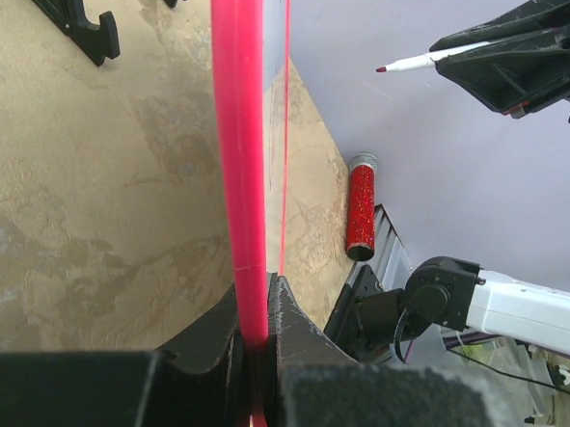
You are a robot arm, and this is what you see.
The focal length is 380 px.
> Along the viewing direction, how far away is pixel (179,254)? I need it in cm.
29 centimeters
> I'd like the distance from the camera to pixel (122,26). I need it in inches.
13 inches
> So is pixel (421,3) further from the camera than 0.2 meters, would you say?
yes
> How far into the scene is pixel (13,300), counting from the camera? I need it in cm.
19 centimeters
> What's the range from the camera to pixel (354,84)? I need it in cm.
65 centimeters
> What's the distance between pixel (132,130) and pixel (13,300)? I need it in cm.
16 centimeters
